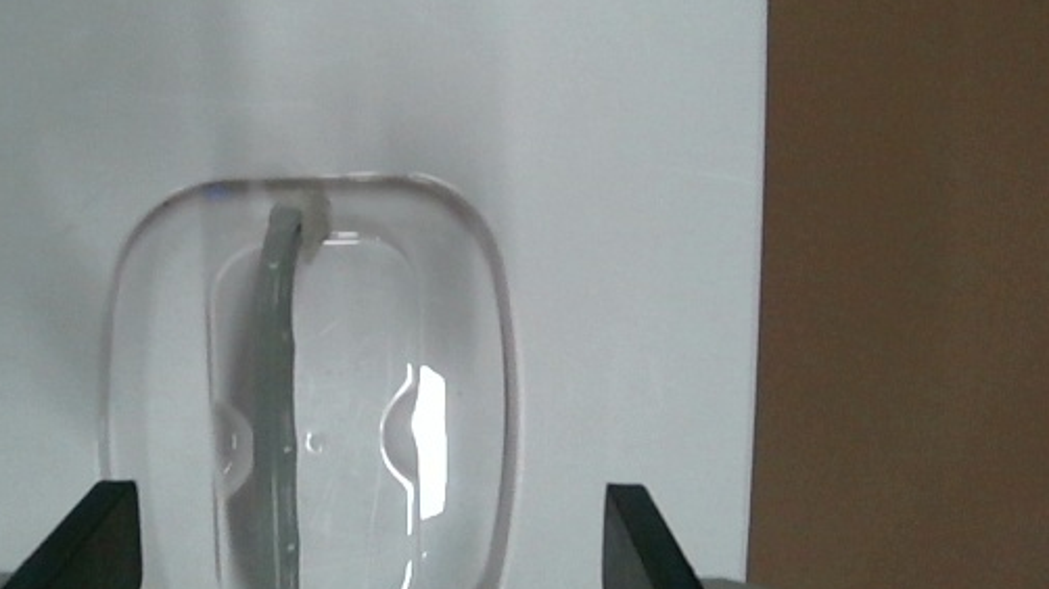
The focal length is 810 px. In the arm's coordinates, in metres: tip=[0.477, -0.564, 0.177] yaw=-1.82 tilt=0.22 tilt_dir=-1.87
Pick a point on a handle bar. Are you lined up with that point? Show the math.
Handle bar: pixel (270, 422)
Spot straight below the gripper: (346, 458)
Gap right in the image ≈ -0.019 m
Gap up in the image ≈ 0.012 m
Image right, in the arm's axes = (cos(yaw), sin(yaw)) = (cos(-1.82), sin(-1.82)) = (-0.247, -0.969)
Image up, in the arm's axes = (-sin(yaw), cos(yaw)) = (0.969, -0.247)
Move = gap right · image right + gap up · image up = -0.019 · (-0.247, -0.969) + 0.012 · (0.969, -0.247) = (0.016, 0.015) m
New position = tip + move = (0.477, -0.564) + (0.016, 0.015) = (0.493, -0.549) m
Distance to move = √(0.016² + 0.015²) = 0.022 m
Lined up (within 0.02 m)? 0.022 ≥ 0.02, so no
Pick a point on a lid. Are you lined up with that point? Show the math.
Lid: pixel (19, 92)
Spot straight below the gripper: (346, 458)
Gap right in the image ≈ -0.069 m
Gap up in the image ≈ 0.091 m
Image right, in the arm's axes = (cos(yaw), sin(yaw)) = (cos(-1.82), sin(-1.82)) = (-0.247, -0.969)
Image up, in the arm's axes = (-sin(yaw), cos(yaw)) = (0.969, -0.247)
Move = gap right · image right + gap up · image up = -0.069 · (-0.247, -0.969) + 0.091 · (0.969, -0.247) = (0.105, 0.044) m
New position = tip + move = (0.477, -0.564) + (0.105, 0.044) = (0.582, -0.520) m
Distance to move = √(0.105² + 0.044²) = 0.114 m
Lined up (within 0.02 m)? 0.114 ≥ 0.02, so no
